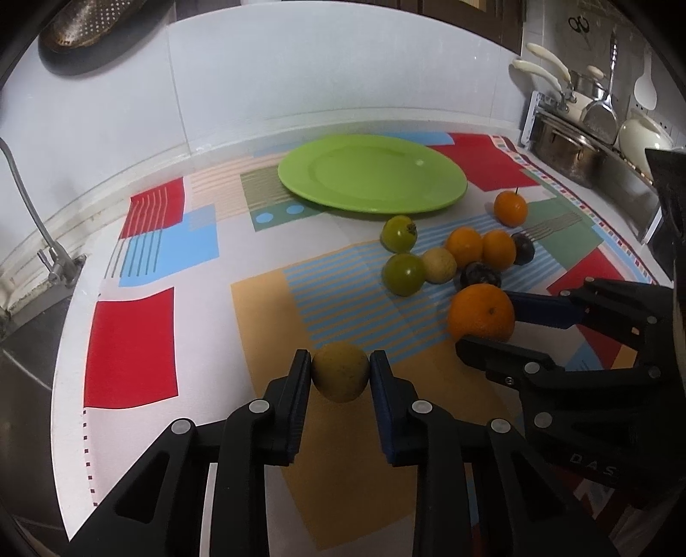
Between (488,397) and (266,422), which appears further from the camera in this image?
(488,397)

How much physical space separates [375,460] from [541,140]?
27.73 inches

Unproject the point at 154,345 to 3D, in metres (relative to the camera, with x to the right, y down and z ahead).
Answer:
(-0.130, 0.038, 0.148)

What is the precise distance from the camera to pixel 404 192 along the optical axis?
0.262 metres

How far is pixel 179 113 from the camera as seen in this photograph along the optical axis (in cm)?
23.7

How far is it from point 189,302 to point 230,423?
136 millimetres

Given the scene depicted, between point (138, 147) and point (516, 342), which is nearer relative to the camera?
point (516, 342)

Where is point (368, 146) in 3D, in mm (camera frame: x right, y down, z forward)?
(40, -206, 333)

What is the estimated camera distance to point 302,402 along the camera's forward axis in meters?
0.092

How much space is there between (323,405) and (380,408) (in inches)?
2.05

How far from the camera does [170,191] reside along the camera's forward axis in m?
0.275

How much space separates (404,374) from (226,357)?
0.107m

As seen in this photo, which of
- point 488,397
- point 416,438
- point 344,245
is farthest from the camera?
point 344,245

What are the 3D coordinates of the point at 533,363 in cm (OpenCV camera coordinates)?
(8.1, 3.0, 8.6)

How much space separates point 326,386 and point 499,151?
54.3cm

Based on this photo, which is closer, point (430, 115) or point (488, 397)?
point (488, 397)

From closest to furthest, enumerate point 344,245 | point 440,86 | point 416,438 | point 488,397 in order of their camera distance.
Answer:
point 416,438
point 488,397
point 344,245
point 440,86

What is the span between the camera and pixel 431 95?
35.1 cm

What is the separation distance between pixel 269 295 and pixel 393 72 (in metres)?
0.390

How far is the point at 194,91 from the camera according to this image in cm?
22.4

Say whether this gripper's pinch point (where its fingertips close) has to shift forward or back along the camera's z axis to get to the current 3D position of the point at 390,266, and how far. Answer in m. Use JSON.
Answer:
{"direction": "forward", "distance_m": 0.037}

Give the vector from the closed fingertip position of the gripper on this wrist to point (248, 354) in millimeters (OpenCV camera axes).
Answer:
(-55, 4, 19)

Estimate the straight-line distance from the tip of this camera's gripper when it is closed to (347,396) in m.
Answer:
0.023

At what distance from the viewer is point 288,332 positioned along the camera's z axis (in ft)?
0.525

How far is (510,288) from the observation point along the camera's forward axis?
0.181 m

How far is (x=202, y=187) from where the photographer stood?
285 millimetres

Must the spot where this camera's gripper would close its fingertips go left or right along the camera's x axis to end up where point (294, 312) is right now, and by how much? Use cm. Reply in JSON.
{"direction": "left", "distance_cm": 2.9}
